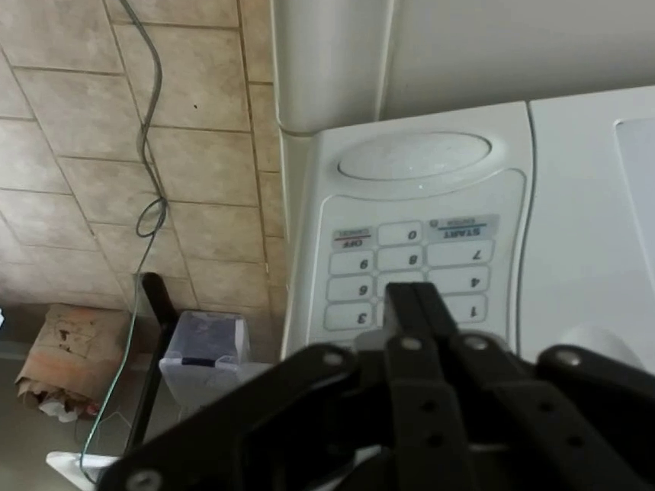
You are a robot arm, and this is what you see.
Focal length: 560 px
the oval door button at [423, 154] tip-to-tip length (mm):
63
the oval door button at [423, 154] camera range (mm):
239
